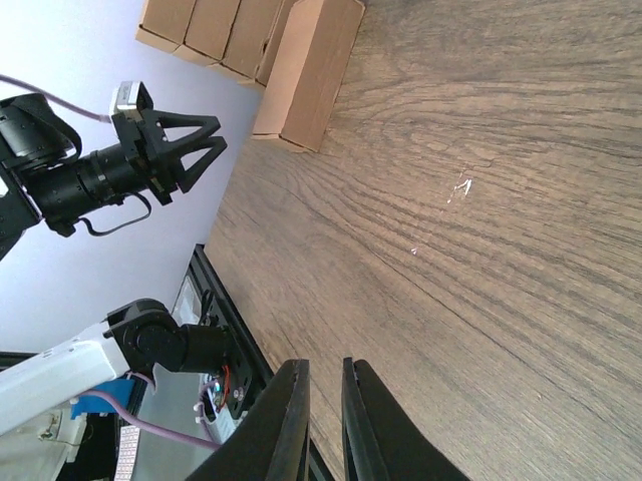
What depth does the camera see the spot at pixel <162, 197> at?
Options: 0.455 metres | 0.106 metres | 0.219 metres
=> 0.455 metres
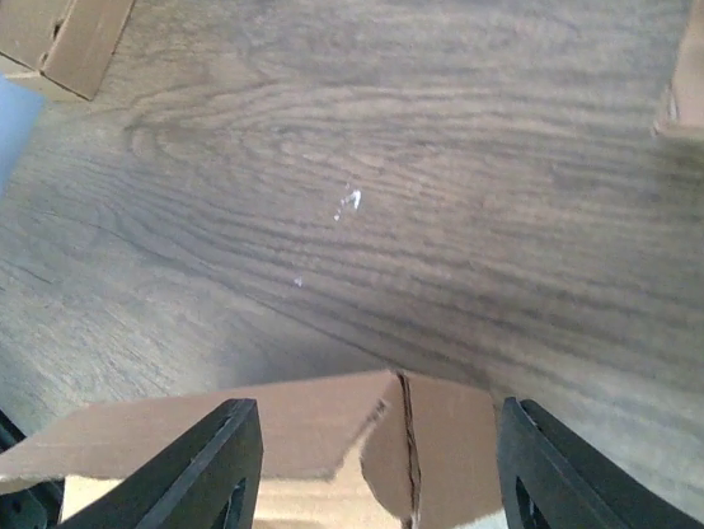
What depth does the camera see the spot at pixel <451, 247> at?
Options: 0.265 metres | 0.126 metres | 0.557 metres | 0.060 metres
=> 0.265 metres
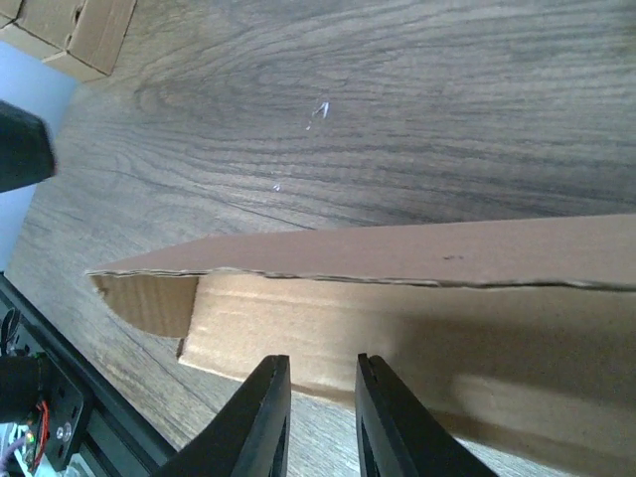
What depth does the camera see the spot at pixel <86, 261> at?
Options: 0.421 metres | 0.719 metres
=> 0.421 metres
